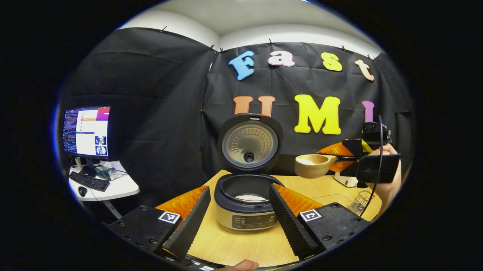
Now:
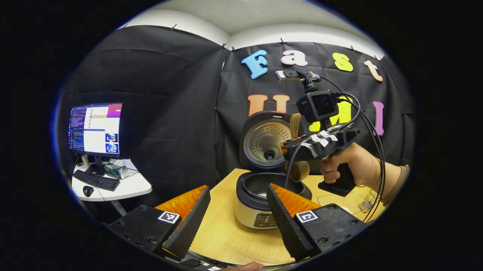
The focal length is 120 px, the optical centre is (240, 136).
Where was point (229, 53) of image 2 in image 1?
[217, 54]
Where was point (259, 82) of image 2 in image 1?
[245, 83]
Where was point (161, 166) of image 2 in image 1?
[149, 168]
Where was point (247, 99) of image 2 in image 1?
[233, 101]
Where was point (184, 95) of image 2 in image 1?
[171, 97]
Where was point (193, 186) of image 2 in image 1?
[183, 187]
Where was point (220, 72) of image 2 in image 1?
[207, 74]
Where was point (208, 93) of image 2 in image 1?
[194, 95]
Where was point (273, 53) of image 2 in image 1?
[260, 54]
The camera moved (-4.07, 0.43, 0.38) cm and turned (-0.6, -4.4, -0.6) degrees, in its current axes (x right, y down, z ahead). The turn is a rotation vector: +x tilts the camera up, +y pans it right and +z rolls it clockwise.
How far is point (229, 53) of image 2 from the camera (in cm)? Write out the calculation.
In image 1: (217, 54)
Lens distortion: too large to triangulate
Depth ≈ 96.8 cm
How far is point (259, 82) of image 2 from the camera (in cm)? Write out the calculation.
In image 1: (245, 83)
Lens distortion: too large to triangulate
Depth ≈ 87.4 cm
